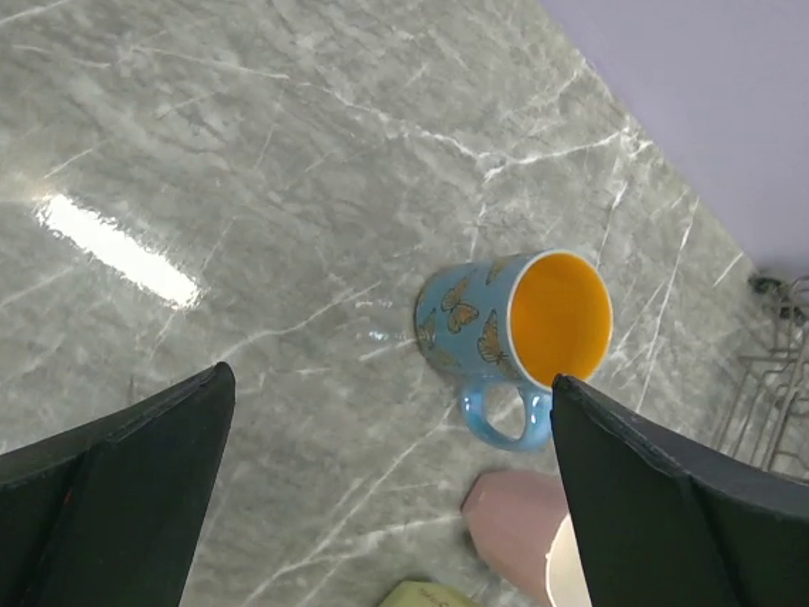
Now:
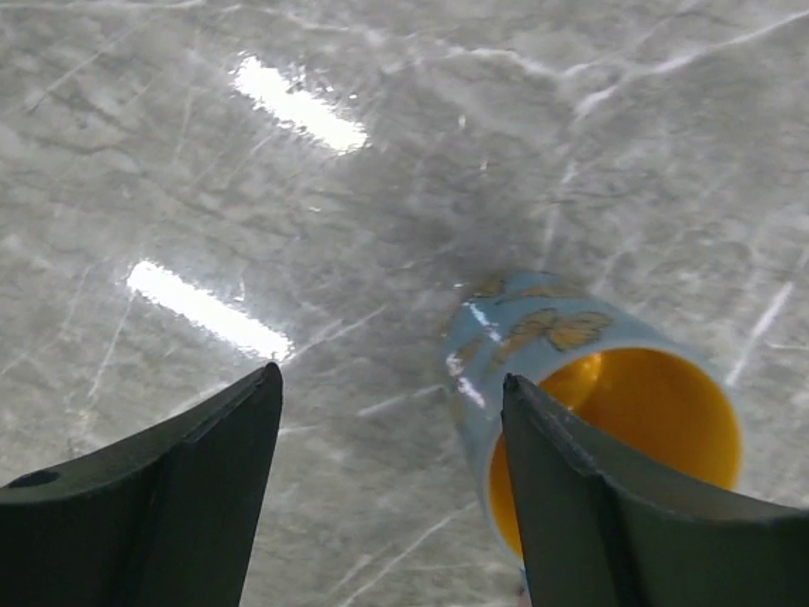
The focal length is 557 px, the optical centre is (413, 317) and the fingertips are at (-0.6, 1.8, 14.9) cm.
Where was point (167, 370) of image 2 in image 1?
[226, 318]
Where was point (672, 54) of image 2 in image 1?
[527, 155]
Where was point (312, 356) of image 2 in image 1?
[332, 313]
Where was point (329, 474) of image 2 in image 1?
[336, 407]
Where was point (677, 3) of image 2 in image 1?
[528, 131]
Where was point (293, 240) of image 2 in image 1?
[327, 230]
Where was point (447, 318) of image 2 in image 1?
[417, 292]
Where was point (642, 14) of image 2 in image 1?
[513, 133]
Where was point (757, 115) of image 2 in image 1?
[567, 193]
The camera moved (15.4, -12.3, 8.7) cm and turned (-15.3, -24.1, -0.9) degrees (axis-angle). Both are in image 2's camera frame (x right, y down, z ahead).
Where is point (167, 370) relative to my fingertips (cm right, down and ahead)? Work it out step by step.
Match in image 1: (226, 318)
Lens distortion: small
Corrected for the turn = (226, 318) rotated by (15.3, 24.1, 0.9) degrees = (467, 166)
Disparity in x = 467 - 167 = 300 px
Pixels from centre = 467 - 413 = 54 px
Depth = (focal length * move right - pixels from centre * move ahead) / disparity = (557 * 15.4 - 54 * 8.7) / 300 = (8577.8 - 469.8) / 300 = 8108 / 300 = 27.0 cm
Right of the camera = (x - centre x) * depth / focal length = (167 - 413) * 27.0 / 557 = -11.9 cm
Down from the camera = (y - centre y) * depth / focal length = (370 - 317) * 27.0 / 557 = 2.6 cm
From the fingertips = (right, down, depth) - fingertips = (-11.9, 2.6, 27.0) - (-0.6, 1.8, 14.9) = (-11.3, 0.8, 12.1) cm
Between the fingers? no
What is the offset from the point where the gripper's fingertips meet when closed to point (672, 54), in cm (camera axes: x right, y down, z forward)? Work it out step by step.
Match in image 1: (527, 155)
Lens distortion: small
Corrected for the turn = (527, 155) rotated by (15.3, 24.1, 0.9) degrees = (862, -84)
Disparity in x = 862 - 672 = 190 px
Pixels from centre = 862 - 413 = 449 px
Depth = (focal length * move right - pixels from centre * move ahead) / disparity = (557 * 15.4 - 449 * 8.7) / 190 = (8577.8 - 3906.3) / 190 = 4671.5 / 190 = 24.6 cm
Right of the camera ~ 11.6 cm
Down from the camera ~ -11.7 cm
From the fingertips = (right, down, depth) - fingertips = (11.6, -11.7, 24.6) - (-0.6, 1.8, 14.9) = (12.2, -13.5, 9.7) cm
Between the fingers? no
